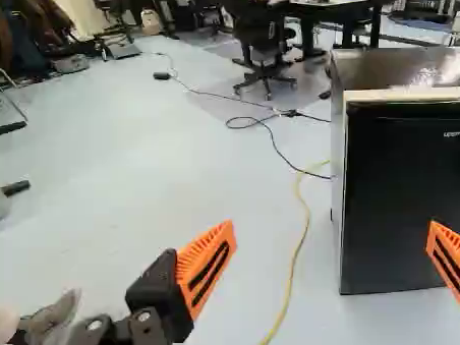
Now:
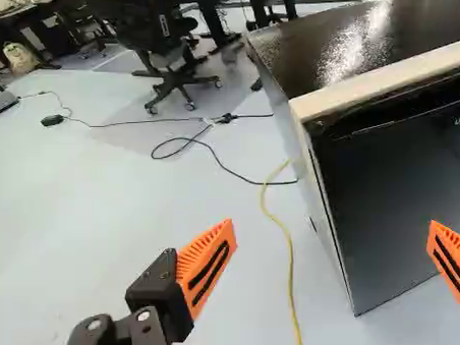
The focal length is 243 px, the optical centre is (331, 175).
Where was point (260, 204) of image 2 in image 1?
[295, 186]
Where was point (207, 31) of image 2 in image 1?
[300, 42]
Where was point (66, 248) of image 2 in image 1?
[143, 169]
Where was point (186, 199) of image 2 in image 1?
[240, 164]
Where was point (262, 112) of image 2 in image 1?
[322, 117]
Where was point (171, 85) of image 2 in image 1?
[258, 77]
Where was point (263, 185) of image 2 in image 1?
[302, 172]
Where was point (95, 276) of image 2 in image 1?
[157, 195]
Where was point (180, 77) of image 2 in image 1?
[267, 73]
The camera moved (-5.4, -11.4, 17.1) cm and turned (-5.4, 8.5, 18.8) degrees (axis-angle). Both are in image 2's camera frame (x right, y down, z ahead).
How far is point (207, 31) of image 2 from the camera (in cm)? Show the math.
Match in image 1: (300, 42)
Lens distortion: small
With the camera's turn undone = (300, 42) rotated by (5.4, -8.5, -18.8) degrees = (210, 29)
Parallax in x = 210 - 207 = 3 px, too small to triangulate
Estimated depth: about 334.2 cm
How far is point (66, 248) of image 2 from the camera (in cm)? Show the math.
Match in image 1: (143, 169)
Lens distortion: too large to triangulate
Estimated depth: about 117.9 cm
